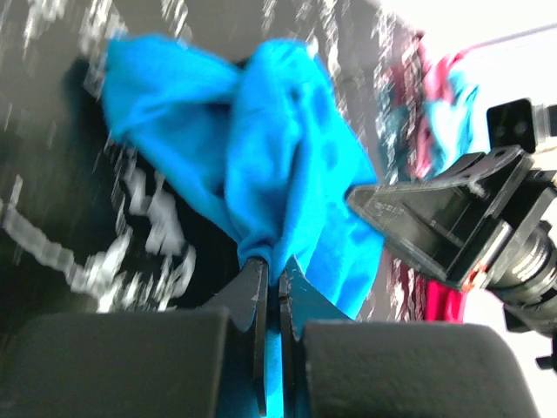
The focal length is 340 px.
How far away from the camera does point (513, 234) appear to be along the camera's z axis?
0.21 meters

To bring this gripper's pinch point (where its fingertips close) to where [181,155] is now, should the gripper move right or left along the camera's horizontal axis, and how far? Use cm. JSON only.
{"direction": "left", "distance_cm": 3.9}

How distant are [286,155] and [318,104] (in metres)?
0.06

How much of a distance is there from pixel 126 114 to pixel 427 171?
457 millimetres

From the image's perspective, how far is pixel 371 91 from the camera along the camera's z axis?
0.36m

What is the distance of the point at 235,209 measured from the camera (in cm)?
13.4

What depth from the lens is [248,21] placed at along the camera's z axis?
0.21 meters

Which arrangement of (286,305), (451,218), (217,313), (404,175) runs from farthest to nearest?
(404,175) > (451,218) > (286,305) > (217,313)

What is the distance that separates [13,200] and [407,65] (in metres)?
0.47

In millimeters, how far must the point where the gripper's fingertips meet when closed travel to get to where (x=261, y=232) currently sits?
22

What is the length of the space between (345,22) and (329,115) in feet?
0.57

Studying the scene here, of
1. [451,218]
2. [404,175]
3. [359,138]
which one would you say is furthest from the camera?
[404,175]

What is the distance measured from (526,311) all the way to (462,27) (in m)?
0.46

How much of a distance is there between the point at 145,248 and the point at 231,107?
0.08 m

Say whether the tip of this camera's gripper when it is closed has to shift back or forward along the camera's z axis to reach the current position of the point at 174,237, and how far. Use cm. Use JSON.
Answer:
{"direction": "forward", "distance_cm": 2.0}

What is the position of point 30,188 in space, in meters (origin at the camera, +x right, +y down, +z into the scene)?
(-0.089, -0.009, 0.121)

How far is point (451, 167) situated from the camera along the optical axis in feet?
0.84

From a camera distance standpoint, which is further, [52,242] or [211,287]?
[211,287]

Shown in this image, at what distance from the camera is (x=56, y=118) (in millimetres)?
127

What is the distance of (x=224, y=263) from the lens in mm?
196

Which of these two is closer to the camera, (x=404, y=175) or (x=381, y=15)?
(x=381, y=15)

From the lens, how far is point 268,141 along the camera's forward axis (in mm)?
145

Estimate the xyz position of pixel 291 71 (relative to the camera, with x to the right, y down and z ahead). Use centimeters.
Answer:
(0.6, -7.4, 17.9)

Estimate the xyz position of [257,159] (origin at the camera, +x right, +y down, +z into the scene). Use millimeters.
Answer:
(-9, -22, 143)

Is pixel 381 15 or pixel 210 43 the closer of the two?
pixel 210 43

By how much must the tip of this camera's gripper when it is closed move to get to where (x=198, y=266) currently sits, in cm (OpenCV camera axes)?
(-4.1, 0.9, 3.2)

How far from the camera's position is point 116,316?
34mm
